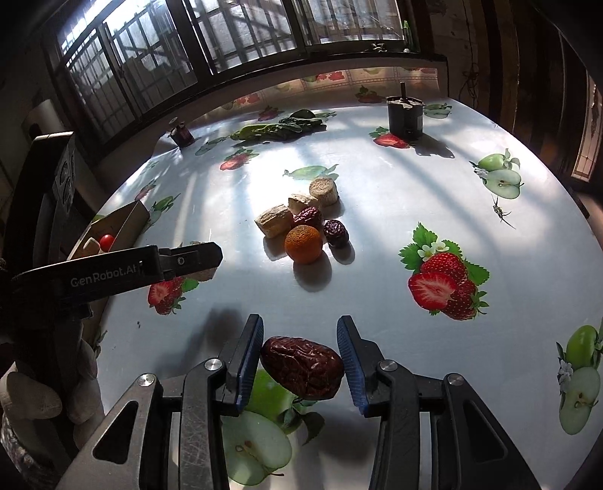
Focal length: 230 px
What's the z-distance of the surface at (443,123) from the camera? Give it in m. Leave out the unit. 0.306
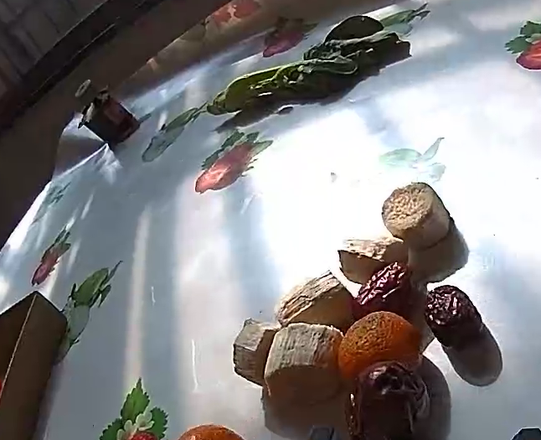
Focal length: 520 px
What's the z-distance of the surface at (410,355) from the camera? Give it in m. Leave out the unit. 0.169
